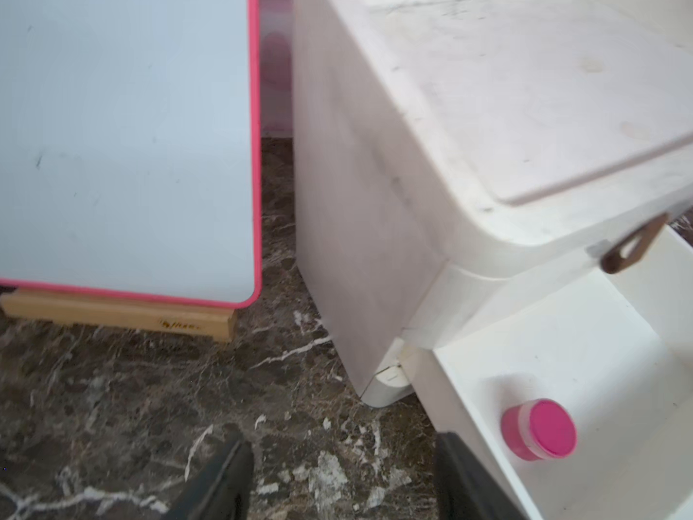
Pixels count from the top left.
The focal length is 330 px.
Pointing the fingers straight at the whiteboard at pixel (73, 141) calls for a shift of 18.8 cm to the left and 5.6 cm up.
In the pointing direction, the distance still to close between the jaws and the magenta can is 8.1 cm.
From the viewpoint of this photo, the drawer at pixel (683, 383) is 27.1 cm away.
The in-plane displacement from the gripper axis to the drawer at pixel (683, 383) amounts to 28.3 cm to the right and 11.7 cm down.
